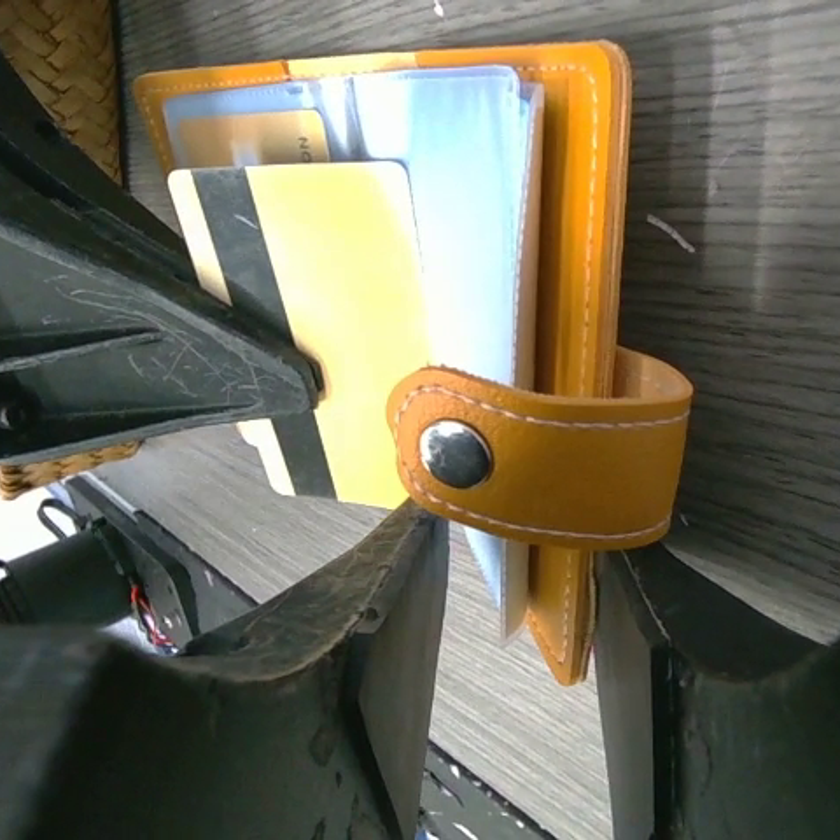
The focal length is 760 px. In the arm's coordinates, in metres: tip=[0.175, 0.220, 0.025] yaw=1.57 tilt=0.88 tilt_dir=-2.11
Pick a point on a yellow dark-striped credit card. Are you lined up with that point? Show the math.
Yellow dark-striped credit card: pixel (296, 228)
Spot straight below the gripper: (564, 482)
Error right in the image ≈ -0.038 m
Error up in the image ≈ 0.052 m
Image right, in the arm's axes = (cos(yaw), sin(yaw)) = (cos(1.57), sin(1.57)) = (0.001, 1.000)
Image up, in the arm's axes = (-sin(yaw), cos(yaw)) = (-1.000, 0.001)
Move = error right · image right + error up · image up = -0.038 · (0.001, 1.000) + 0.052 · (-1.000, 0.001) = (-0.052, -0.038) m
New position = tip + move = (0.175, 0.220) + (-0.052, -0.038) = (0.123, 0.182) m
Length of the move = √((-0.052)² + (-0.038)²) = 0.064 m
Lined up (within 0.02 m)? 0.064 ≥ 0.02, so no
